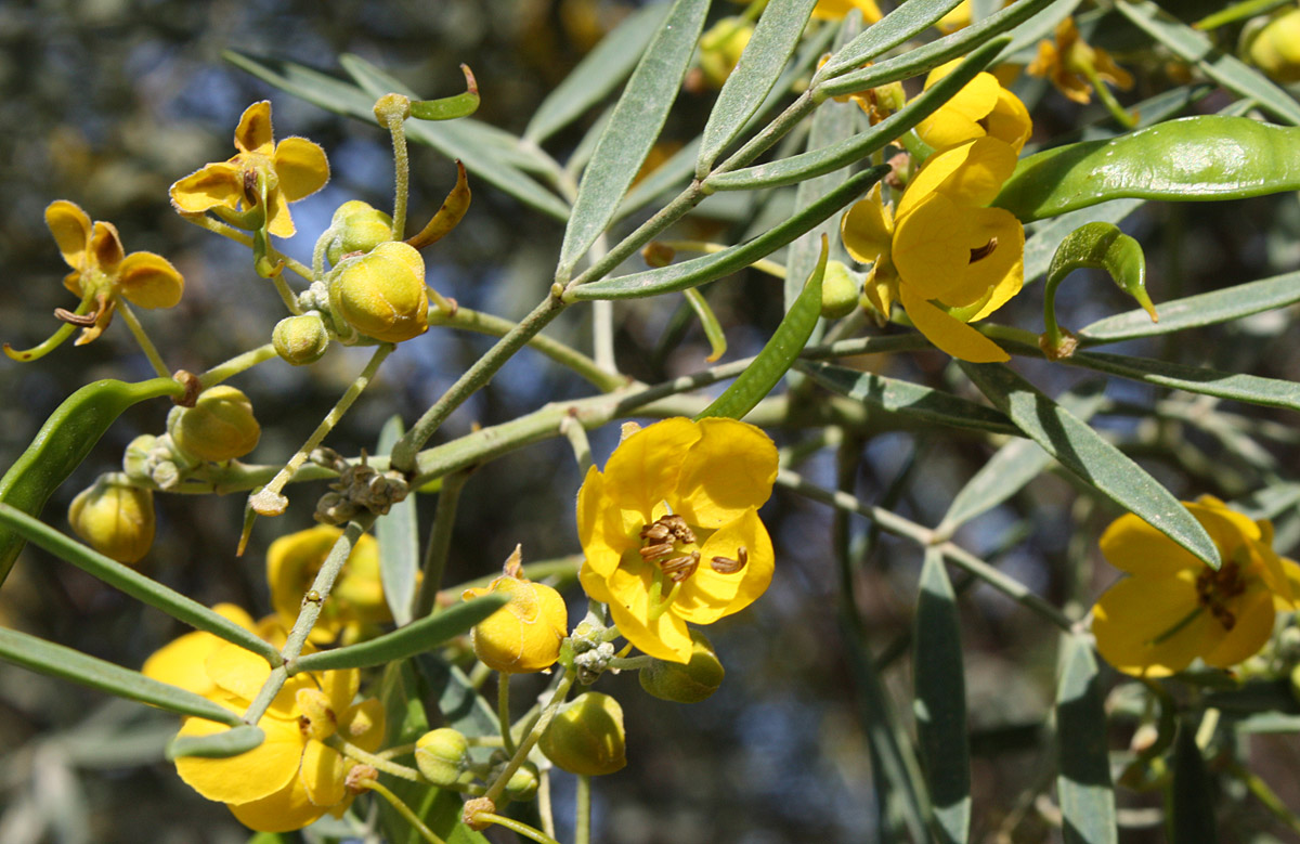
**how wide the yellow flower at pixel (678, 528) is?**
roughly 0.016 m

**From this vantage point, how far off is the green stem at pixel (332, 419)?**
roughly 0.115 m

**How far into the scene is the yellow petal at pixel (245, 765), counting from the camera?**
roughly 0.121 m

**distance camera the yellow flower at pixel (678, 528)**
roughly 0.121 m

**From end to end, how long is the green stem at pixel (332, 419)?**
roughly 0.016 m

